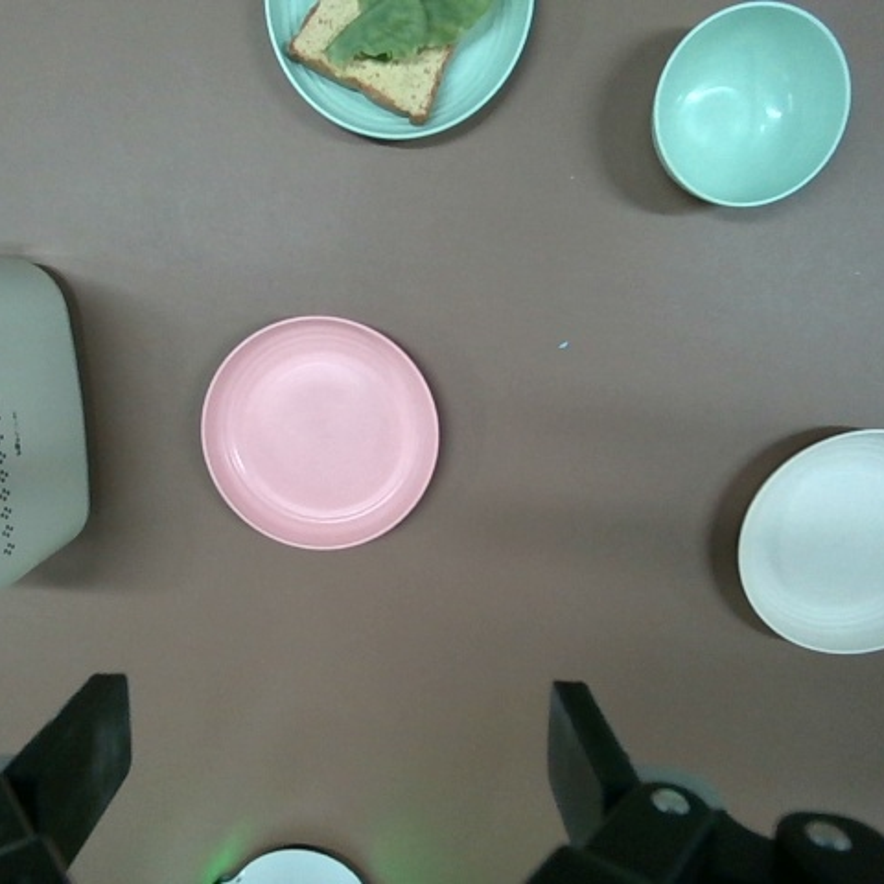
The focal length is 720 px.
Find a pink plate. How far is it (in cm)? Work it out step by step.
Position in the image: (321, 433)
Endpoints: (201, 433), (441, 433)
Span in pixels = 441 - 201 = 240 px
Real span ≈ 20.2 cm
Depth = focal length · real span / span in pixels = 720 · 20.2 / 240 = 60.6 cm
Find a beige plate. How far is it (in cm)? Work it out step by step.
Position in the image: (859, 540)
Endpoints: (852, 431), (852, 654)
Span in pixels = 654 - 431 = 223 px
Real span ≈ 19.4 cm
Depth = focal length · real span / span in pixels = 720 · 19.4 / 223 = 62.6 cm
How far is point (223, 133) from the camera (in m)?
0.568
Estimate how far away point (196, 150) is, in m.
0.572
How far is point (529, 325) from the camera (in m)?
0.588
